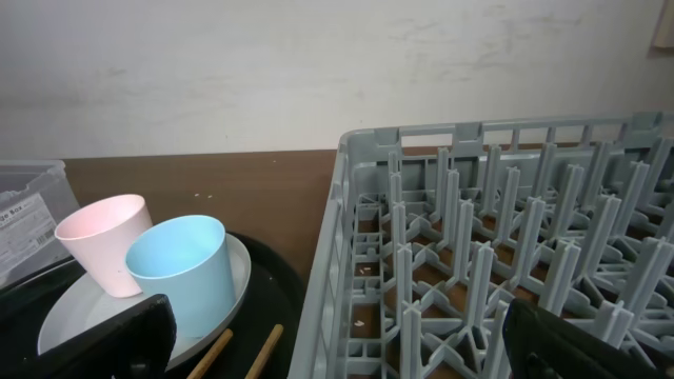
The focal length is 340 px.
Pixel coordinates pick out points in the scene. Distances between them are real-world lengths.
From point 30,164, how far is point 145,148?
27.8 centimetres

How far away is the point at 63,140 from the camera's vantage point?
2.395ft

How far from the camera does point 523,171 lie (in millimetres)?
401

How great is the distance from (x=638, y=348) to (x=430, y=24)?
1.513ft

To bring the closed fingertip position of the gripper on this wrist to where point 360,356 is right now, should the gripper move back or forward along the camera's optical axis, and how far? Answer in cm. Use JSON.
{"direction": "forward", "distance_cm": 16.1}

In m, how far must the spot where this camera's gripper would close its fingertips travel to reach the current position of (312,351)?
0.085

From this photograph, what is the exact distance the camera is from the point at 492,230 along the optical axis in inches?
14.75

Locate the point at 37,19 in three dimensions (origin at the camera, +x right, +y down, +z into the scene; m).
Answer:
(-0.532, -0.304, 0.608)

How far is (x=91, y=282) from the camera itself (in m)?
0.357

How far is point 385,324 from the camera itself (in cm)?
27.3

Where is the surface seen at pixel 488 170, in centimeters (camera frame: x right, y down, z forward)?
(17.6, -2.1, 39.0)

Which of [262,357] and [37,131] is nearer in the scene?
[262,357]

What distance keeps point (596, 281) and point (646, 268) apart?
0.072m

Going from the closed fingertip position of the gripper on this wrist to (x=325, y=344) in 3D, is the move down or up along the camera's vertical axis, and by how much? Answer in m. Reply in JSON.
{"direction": "down", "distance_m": 0.054}

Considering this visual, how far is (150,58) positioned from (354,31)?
14.59 inches

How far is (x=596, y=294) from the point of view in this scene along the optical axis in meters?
0.272

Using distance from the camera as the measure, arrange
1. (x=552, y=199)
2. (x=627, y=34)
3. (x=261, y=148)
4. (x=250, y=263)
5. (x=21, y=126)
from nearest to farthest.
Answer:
(x=250, y=263) → (x=552, y=199) → (x=627, y=34) → (x=261, y=148) → (x=21, y=126)

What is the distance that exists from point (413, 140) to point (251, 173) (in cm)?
29.0

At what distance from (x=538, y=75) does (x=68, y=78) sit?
841 millimetres

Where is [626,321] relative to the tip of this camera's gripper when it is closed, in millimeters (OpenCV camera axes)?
(152, 34, 81)

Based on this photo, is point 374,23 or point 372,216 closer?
point 372,216

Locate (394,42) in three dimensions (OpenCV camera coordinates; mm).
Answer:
(95, -230, 535)

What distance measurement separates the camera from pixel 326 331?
20.0 cm

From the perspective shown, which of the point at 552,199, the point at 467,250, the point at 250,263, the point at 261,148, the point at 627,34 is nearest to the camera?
the point at 467,250

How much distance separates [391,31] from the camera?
0.528m

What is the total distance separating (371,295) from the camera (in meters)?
0.304

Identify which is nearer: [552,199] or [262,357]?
[262,357]
